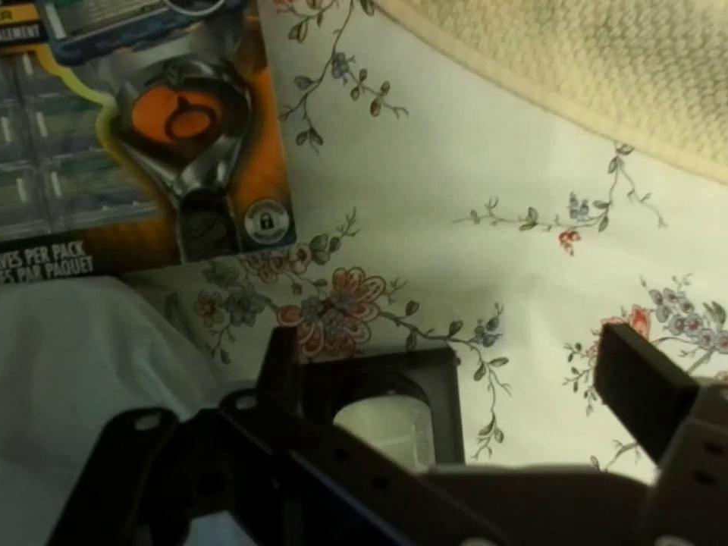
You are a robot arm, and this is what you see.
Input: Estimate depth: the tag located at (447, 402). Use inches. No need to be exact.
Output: about 8 in
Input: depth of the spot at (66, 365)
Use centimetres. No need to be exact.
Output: about 15 cm
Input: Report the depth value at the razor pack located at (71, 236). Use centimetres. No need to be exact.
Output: about 17 cm
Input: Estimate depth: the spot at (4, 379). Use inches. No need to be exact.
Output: about 6 in
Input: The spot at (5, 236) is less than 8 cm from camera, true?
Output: no
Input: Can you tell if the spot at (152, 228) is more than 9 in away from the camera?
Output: no
